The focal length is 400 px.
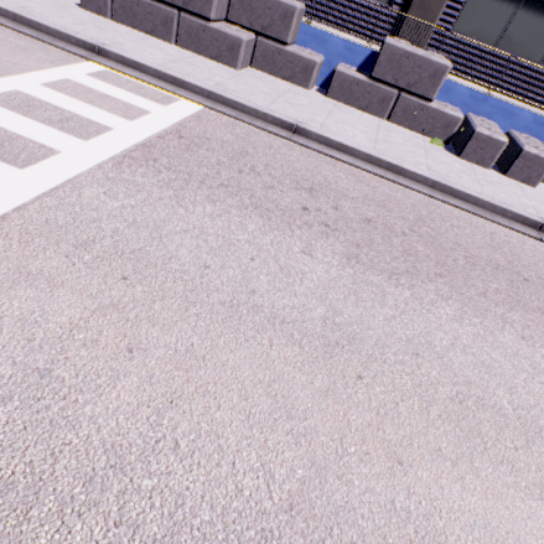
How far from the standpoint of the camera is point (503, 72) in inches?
544

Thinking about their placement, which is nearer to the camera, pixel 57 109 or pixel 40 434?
pixel 40 434

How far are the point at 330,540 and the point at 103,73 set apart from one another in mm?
9987

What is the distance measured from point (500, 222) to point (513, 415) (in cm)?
602

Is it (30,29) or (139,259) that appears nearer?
(139,259)

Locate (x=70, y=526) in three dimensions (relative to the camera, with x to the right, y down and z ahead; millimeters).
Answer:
(-1270, 1598, 2256)

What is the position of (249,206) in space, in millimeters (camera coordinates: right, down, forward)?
(-363, -982, 6381)

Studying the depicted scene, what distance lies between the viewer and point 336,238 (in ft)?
21.0

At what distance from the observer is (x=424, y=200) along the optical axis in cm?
906

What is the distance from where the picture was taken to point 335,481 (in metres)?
3.06

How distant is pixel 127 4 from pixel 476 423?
13.4m

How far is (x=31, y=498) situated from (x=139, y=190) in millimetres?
4317

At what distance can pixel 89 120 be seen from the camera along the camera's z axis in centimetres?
709

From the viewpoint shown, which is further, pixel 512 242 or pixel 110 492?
pixel 512 242

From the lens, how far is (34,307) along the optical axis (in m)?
3.53

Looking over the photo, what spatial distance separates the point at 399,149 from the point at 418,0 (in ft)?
19.0

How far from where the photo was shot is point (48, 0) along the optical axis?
467 inches

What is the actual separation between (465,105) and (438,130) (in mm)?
1322

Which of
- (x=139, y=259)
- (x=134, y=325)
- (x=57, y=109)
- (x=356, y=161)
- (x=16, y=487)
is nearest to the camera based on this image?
(x=16, y=487)

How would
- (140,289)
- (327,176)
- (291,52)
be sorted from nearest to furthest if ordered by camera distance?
(140,289) < (327,176) < (291,52)

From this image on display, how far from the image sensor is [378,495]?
3075 mm

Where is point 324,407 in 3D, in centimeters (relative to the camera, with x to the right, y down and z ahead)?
(49, 129, 364)

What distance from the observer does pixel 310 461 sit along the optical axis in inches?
123
